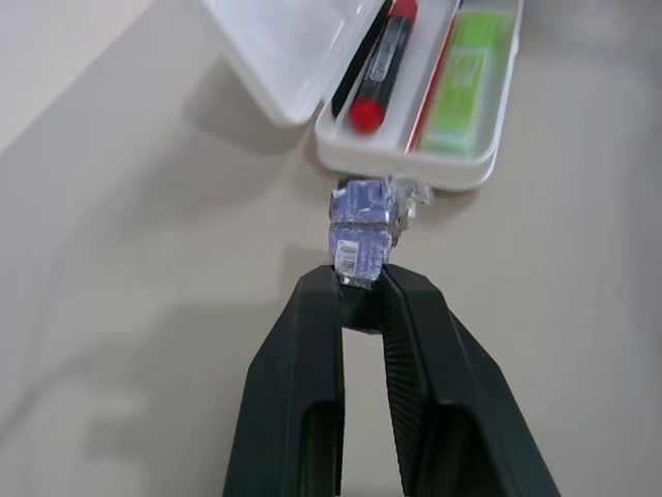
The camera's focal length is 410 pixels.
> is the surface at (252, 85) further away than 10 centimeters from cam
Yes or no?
Yes.
